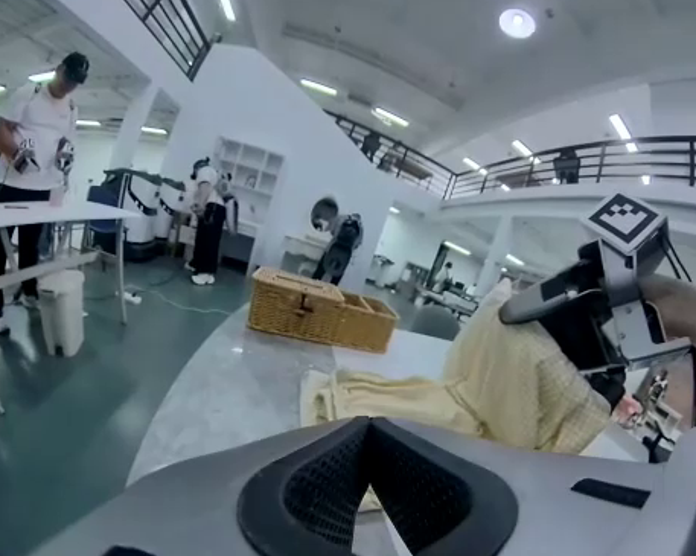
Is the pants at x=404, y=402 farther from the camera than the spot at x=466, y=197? no
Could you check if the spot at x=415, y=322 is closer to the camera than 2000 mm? yes
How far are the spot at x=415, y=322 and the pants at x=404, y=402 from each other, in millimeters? 741 mm
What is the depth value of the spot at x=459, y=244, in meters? 6.769 m
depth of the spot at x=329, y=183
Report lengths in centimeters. 370.4 cm
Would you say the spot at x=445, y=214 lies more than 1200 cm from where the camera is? no
